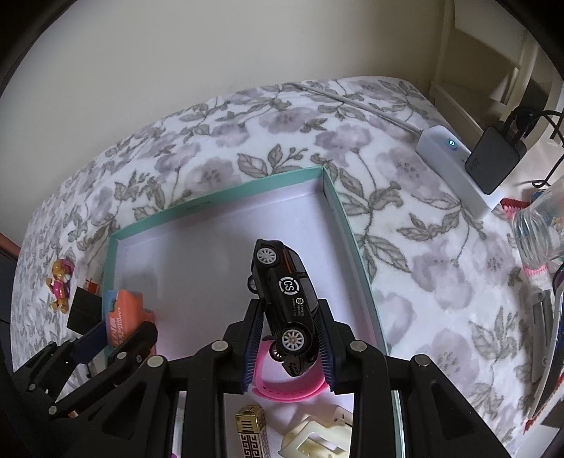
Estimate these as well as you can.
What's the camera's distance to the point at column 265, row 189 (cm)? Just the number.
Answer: 18.1
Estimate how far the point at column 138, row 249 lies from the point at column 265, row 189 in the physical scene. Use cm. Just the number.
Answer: 15.3
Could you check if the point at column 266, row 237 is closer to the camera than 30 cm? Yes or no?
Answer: Yes
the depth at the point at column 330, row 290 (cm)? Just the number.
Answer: 15.8
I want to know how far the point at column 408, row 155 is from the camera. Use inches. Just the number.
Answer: 7.9
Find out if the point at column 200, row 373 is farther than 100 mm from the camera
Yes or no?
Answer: No
